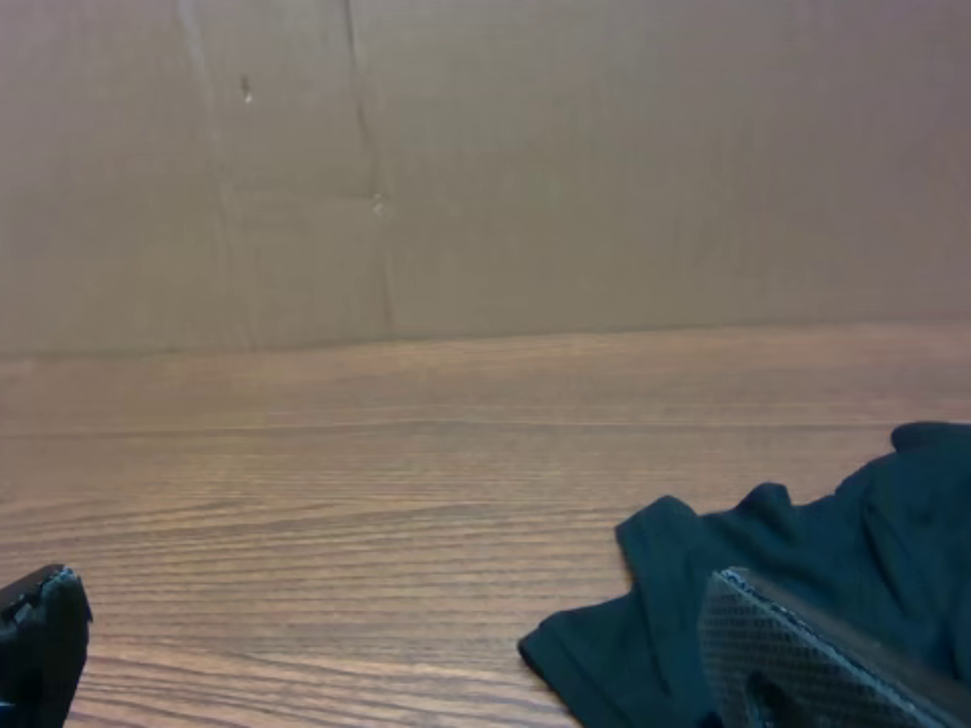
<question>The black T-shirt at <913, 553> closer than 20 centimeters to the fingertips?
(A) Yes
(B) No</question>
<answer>B</answer>
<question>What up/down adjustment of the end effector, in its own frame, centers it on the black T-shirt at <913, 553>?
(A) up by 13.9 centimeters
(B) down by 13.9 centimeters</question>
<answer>B</answer>
